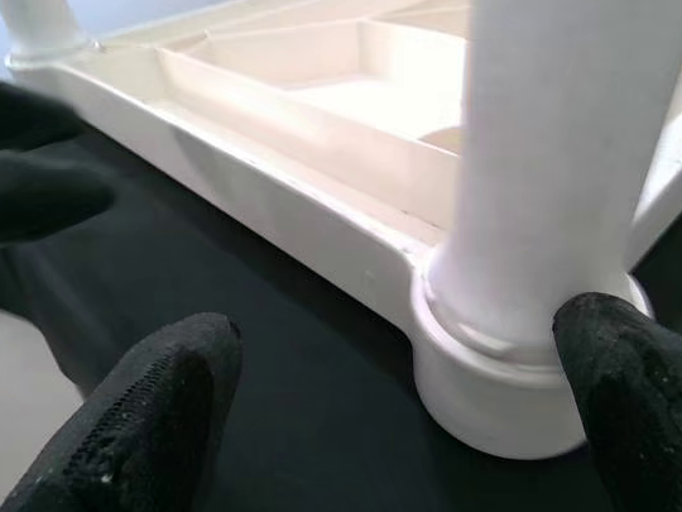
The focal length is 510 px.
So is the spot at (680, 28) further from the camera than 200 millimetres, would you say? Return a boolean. false
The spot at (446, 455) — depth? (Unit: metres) 0.138 metres
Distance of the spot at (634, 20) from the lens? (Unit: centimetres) 7.2 centimetres
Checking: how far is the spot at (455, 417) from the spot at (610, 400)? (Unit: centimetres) 6.1 centimetres
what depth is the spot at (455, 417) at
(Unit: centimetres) 13.2 centimetres
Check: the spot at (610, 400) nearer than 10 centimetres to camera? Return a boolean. true
